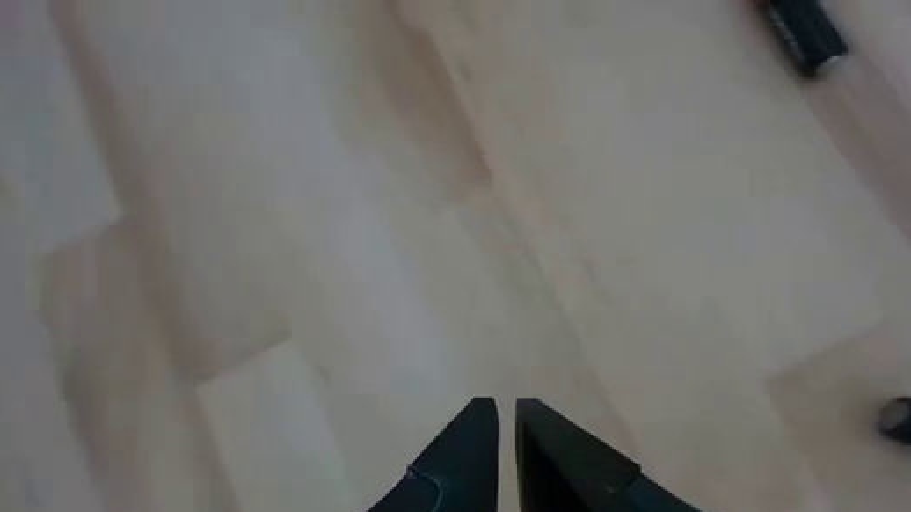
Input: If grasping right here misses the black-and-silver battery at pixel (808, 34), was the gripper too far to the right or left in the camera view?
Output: left
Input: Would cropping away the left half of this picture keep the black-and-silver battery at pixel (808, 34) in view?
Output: yes
